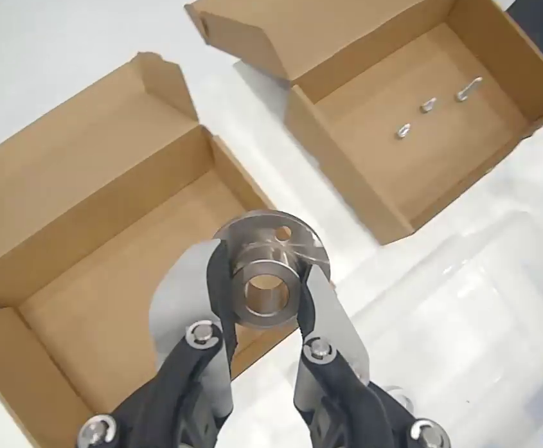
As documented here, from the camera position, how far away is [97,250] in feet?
1.162

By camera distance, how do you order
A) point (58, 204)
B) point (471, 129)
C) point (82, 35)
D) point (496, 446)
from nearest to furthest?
point (58, 204) < point (496, 446) < point (471, 129) < point (82, 35)

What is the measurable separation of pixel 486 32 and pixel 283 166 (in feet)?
1.160

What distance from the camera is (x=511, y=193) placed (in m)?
0.439

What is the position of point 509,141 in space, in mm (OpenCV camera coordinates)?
(337, -117, 450)

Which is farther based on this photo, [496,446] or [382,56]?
[382,56]

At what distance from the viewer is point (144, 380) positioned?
12.65 inches

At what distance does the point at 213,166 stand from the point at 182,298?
0.320m

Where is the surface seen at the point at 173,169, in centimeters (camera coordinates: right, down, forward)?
(-11.1, -6.1, 35.7)

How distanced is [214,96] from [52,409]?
41.1 cm

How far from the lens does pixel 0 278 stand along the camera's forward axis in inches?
11.58

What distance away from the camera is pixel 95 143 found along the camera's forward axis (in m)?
0.390

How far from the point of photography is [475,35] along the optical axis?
47.6 cm

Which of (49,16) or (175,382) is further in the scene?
(49,16)

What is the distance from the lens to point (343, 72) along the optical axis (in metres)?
0.425

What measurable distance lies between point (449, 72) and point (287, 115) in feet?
0.871

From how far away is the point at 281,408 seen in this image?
33.0 cm

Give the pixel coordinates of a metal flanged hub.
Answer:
(265,277)
